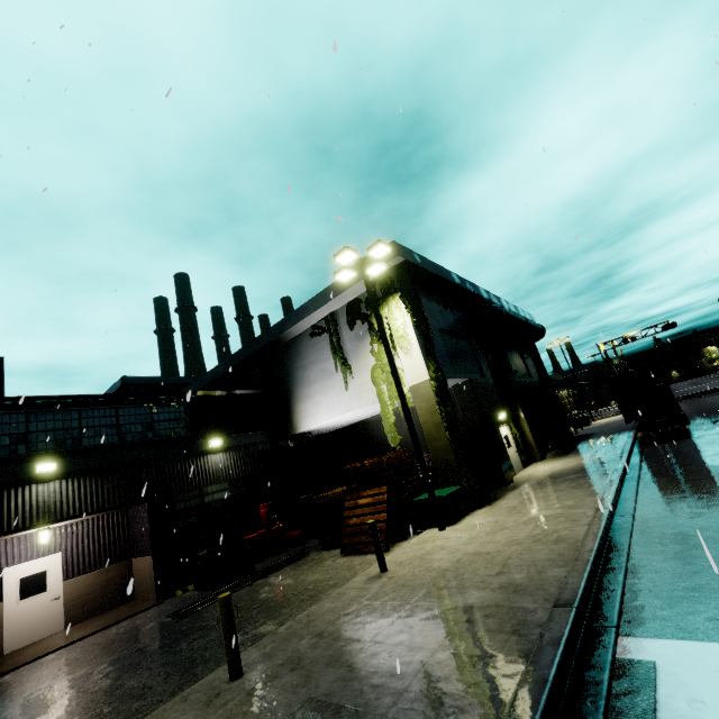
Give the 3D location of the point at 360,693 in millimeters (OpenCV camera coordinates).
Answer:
(7, 4147, 4461)

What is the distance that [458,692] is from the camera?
4008mm

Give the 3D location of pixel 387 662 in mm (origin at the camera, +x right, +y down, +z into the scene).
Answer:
(381, 4191, 4977)

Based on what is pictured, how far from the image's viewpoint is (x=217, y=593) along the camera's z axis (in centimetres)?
1104

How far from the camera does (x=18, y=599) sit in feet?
38.7

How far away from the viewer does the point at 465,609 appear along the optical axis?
5.84 meters

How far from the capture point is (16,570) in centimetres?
1200

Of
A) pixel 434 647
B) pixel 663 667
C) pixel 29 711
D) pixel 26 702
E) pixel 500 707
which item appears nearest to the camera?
pixel 500 707

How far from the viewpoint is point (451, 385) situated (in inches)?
693

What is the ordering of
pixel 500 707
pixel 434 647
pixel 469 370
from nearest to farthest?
pixel 500 707
pixel 434 647
pixel 469 370

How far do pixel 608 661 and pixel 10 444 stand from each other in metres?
16.1

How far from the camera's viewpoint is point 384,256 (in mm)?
14789

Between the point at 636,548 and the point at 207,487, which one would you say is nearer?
the point at 636,548

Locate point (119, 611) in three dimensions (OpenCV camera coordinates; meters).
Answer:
(-8.47, 8.91, 12.70)

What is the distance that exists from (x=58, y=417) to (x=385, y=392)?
12224 millimetres

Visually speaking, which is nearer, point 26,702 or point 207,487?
point 26,702

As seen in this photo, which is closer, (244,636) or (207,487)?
(244,636)

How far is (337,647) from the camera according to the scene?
5.76 metres

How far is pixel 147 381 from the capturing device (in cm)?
3462

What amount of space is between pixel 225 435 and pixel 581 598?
15.2m

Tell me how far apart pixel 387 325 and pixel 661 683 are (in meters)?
12.5

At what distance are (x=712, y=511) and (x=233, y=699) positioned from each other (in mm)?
9807

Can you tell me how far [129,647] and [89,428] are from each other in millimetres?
7712
